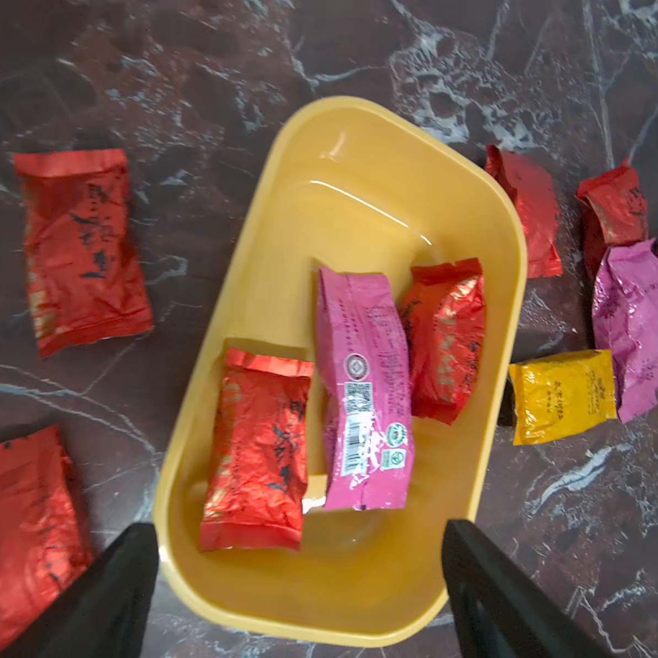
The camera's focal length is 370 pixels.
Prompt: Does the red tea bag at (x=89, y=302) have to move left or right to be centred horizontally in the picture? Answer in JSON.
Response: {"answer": "right"}

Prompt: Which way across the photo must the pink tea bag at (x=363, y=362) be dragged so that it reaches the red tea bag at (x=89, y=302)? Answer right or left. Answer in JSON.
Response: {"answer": "left"}

